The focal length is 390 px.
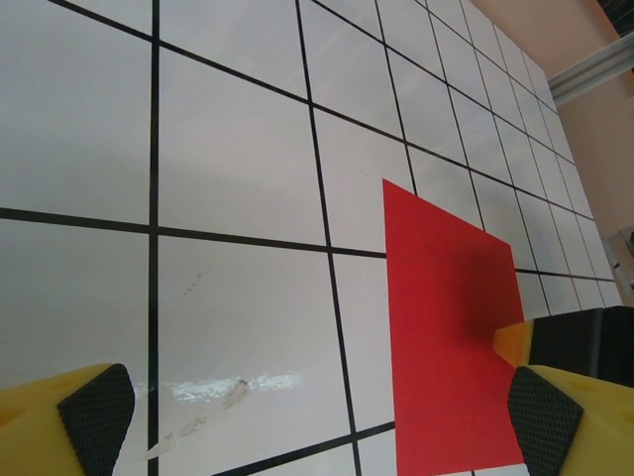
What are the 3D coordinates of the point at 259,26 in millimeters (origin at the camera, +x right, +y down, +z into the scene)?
(-36, -136, 247)

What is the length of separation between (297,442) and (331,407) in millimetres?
26

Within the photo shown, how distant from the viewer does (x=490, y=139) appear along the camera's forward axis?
0.443 meters

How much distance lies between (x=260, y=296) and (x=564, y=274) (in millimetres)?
428

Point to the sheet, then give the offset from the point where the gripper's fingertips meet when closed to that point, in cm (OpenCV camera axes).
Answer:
(446, 328), offset (9.2, 2.9, 18.5)

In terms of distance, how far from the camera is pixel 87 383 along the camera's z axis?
0.260 feet

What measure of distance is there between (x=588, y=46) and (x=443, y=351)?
70.6 cm

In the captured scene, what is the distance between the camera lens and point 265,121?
0.742 feet

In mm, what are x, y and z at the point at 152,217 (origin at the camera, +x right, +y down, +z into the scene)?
(-69, -10, 166)

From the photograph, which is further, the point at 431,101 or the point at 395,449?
the point at 431,101

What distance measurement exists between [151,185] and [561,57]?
31.37 inches

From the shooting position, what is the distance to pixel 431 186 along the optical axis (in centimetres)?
32.5

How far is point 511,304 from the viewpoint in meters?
0.355

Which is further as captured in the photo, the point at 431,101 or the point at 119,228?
the point at 431,101

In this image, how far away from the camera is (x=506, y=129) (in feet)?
1.602

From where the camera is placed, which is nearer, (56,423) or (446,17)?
(56,423)

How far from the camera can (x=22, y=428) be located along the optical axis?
64mm

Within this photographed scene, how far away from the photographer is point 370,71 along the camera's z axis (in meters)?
0.318
